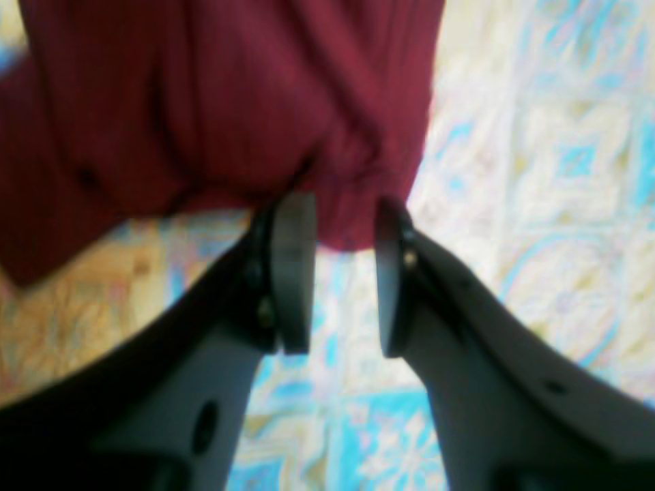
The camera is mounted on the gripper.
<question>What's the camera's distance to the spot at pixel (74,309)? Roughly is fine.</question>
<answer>~17 cm</answer>
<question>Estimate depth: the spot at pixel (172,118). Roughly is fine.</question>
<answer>~16 cm</answer>
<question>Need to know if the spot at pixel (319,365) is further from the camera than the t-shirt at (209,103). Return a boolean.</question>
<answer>true</answer>
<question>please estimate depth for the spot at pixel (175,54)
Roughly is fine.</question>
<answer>~16 cm</answer>
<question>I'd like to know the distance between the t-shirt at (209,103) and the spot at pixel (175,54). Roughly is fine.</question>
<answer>~2 cm</answer>
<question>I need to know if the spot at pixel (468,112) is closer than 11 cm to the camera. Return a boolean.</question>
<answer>false</answer>
